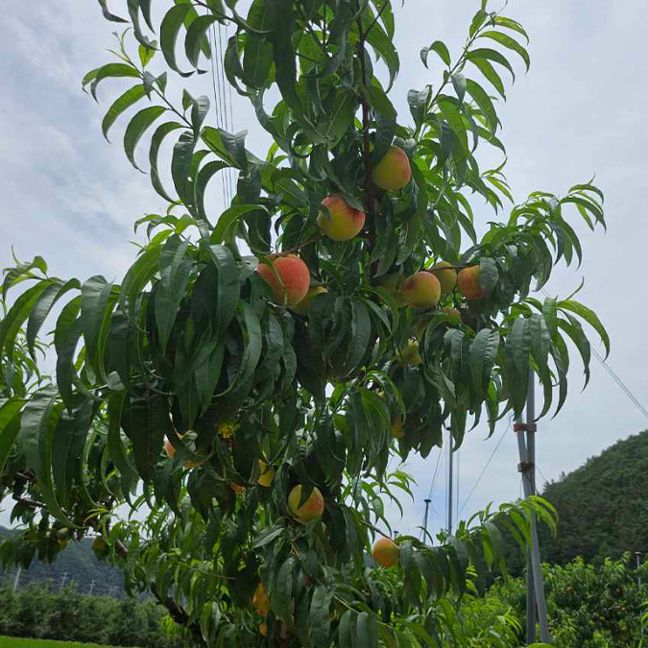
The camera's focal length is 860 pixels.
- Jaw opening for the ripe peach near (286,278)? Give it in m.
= 0.07
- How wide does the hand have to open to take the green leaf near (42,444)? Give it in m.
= 0.04
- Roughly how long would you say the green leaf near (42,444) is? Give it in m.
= 0.14
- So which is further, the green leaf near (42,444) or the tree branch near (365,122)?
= tree branch
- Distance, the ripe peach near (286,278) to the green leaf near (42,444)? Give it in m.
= 0.40
